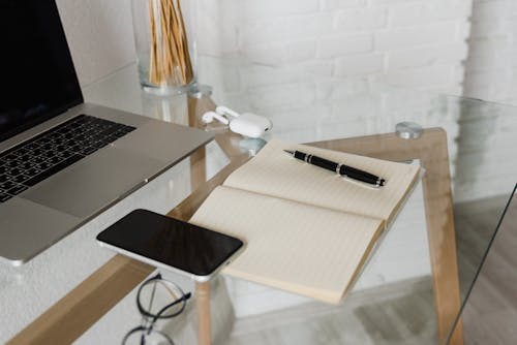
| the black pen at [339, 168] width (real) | 1.1 centimetres |
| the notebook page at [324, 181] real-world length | 19.8 centimetres |
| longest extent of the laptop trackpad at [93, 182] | 15.8 centimetres |
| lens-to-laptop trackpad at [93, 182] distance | 109.6 centimetres |
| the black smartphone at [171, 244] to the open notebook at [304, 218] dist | 14.4 centimetres |
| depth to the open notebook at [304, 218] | 102.9 centimetres |
